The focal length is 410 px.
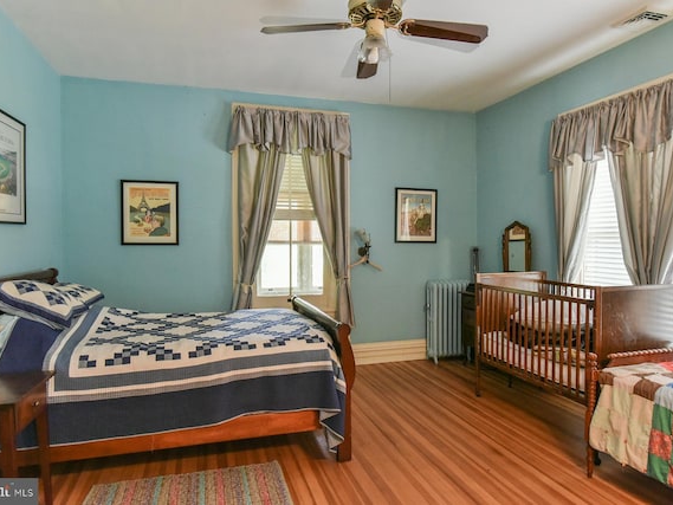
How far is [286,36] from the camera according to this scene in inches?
111

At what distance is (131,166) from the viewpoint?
3658 millimetres

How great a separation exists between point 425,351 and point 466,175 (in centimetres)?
202

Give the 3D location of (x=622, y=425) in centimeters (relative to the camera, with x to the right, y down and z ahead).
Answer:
(143, 86, 206)

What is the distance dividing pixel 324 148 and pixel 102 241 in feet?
7.21

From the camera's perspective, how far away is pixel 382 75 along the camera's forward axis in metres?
3.53

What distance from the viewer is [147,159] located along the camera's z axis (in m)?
3.69

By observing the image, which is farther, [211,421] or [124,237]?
[124,237]

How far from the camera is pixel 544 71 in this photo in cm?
349

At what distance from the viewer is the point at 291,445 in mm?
2575

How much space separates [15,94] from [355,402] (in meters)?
3.23

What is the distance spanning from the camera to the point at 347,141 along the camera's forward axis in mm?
4079

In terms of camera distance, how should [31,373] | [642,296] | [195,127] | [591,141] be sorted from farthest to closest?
[195,127] > [591,141] > [642,296] > [31,373]

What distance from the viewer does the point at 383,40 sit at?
2.09 meters

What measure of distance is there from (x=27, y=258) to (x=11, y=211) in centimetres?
40

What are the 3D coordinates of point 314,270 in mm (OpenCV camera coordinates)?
(-229, 180, 4187)

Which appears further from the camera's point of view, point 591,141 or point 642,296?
point 591,141

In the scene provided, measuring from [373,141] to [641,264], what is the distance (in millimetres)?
2578

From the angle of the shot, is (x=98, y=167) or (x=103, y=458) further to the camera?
(x=98, y=167)

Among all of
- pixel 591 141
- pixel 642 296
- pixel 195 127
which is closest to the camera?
pixel 642 296

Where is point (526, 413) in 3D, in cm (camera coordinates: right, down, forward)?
(141, 119, 304)

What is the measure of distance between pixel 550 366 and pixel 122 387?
8.47 ft

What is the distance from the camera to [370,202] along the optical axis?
14.1ft
